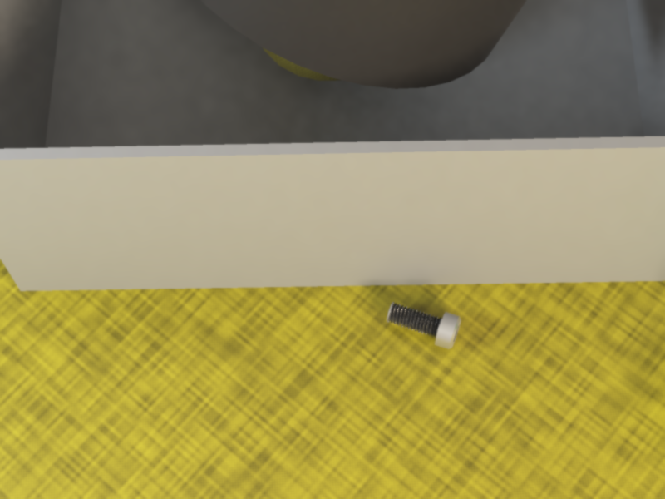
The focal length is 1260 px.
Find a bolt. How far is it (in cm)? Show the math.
Location: (426, 323)
Edges: (389, 311), (456, 333)
Size in the image = sqrt((456 - 389)^2 + (333 - 311)^2) = 71 px
Physical size: about 3.2 cm
Distance = focal length * physical size / size in the image = 1260 * 3.2 / 71 = 56.8 cm
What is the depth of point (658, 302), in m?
0.570
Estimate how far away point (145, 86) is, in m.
0.627
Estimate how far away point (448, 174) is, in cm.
48.5
